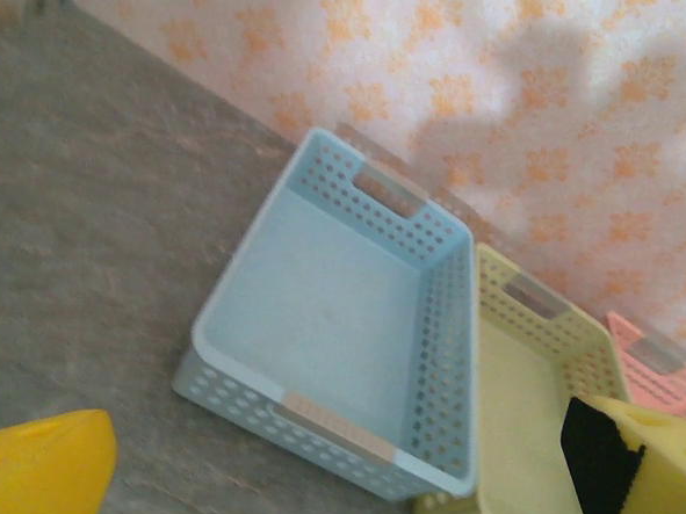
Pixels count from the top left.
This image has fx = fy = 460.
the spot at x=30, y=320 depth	0.290 m
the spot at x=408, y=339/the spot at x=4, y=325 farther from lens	the spot at x=408, y=339
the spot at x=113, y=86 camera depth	0.458 m
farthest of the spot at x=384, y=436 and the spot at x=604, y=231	the spot at x=604, y=231
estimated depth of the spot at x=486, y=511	0.296 m
